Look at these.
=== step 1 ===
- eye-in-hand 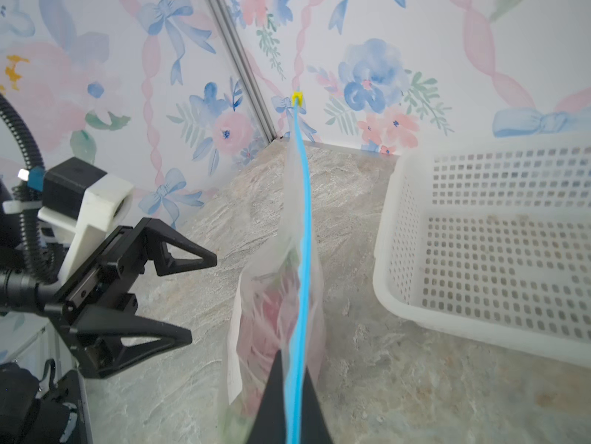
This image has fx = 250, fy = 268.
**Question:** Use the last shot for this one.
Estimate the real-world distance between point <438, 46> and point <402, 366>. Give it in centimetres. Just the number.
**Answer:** 45.1

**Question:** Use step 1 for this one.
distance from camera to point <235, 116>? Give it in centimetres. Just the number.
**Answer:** 77.8

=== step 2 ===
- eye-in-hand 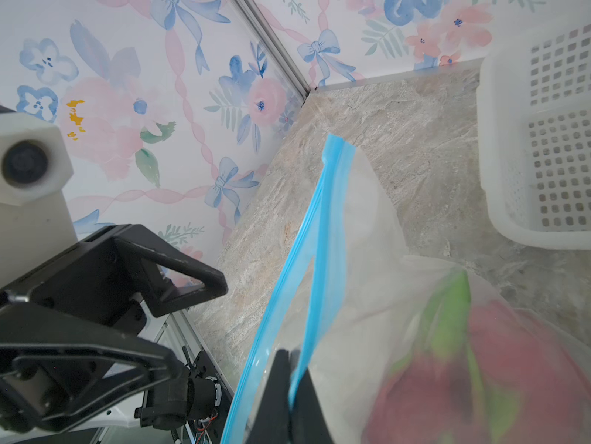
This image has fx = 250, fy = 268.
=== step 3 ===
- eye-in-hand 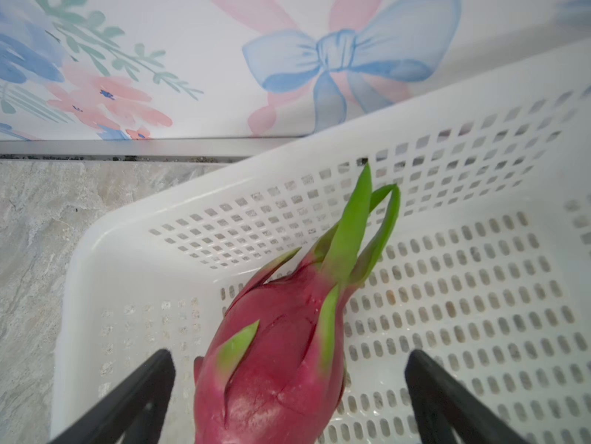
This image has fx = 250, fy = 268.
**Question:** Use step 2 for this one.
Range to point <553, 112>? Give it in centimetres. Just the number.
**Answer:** 34.7

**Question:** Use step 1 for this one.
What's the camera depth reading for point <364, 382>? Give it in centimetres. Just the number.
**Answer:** 30.9

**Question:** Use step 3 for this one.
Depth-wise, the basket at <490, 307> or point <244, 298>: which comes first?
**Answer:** point <244, 298>

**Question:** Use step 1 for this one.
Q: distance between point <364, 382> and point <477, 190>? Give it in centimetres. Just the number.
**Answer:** 30.7

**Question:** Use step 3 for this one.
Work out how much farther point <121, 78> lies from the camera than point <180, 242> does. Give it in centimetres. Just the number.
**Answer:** 4.9

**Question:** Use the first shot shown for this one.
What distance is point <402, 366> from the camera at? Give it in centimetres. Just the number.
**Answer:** 30.5

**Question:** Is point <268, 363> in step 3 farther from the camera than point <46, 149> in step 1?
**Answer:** No

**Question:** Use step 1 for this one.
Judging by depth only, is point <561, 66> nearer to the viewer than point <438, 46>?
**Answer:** Yes

